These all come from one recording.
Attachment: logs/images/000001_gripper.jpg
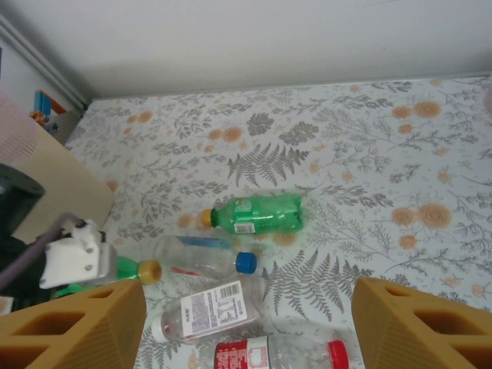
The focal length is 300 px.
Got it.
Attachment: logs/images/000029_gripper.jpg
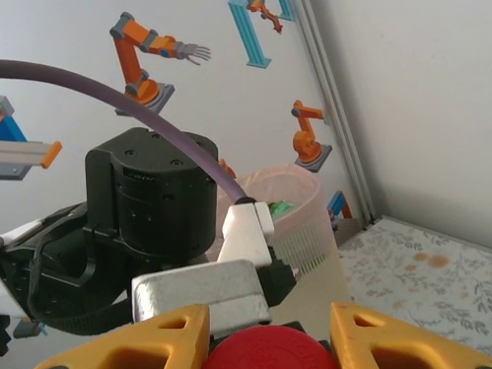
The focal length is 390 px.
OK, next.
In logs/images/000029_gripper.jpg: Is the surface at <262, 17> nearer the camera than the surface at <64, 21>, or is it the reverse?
the surface at <64, 21>
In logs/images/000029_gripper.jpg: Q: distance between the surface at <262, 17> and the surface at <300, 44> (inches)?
4.4 inches
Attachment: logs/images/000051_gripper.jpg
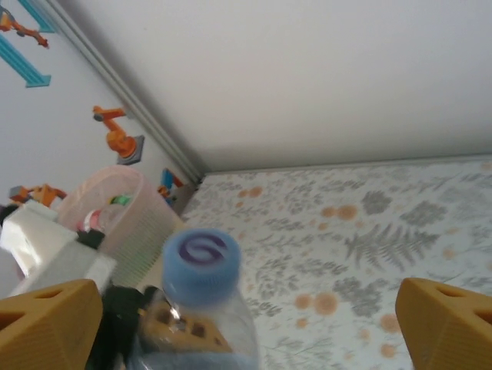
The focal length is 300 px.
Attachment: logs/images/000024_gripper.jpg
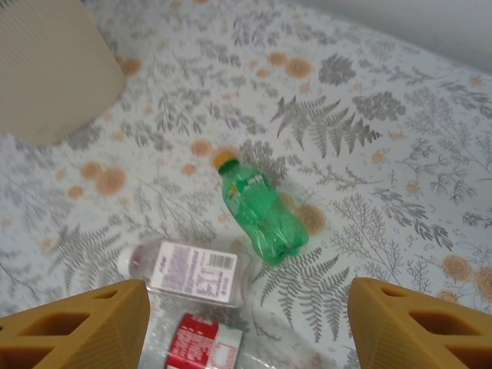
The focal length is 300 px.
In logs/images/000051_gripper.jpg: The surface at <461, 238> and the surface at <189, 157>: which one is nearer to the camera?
the surface at <461, 238>
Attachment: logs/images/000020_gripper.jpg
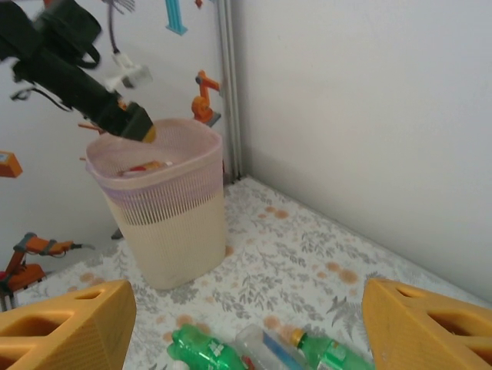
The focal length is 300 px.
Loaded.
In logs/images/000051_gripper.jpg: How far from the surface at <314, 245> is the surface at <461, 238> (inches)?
9.8 inches
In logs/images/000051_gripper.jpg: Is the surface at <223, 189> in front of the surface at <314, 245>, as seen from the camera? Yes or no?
no
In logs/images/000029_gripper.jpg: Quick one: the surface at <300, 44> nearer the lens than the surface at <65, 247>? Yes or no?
no
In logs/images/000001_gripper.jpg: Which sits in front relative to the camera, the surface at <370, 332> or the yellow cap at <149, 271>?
the surface at <370, 332>
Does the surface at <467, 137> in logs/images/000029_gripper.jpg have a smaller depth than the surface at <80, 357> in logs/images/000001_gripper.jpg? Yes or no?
no
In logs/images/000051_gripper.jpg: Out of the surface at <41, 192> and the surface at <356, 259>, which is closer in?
the surface at <356, 259>
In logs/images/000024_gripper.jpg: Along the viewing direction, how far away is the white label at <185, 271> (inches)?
13.5 inches
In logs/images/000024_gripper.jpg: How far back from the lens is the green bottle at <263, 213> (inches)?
13.5 inches
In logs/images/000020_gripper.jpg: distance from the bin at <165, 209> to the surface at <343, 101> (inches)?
18.8 inches
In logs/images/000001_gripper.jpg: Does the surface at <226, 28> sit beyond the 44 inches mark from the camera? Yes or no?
no
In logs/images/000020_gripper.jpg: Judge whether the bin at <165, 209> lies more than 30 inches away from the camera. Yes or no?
no
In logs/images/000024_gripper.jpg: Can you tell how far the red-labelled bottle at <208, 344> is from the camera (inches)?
11.4 inches
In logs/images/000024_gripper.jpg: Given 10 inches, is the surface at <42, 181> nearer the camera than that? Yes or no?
no
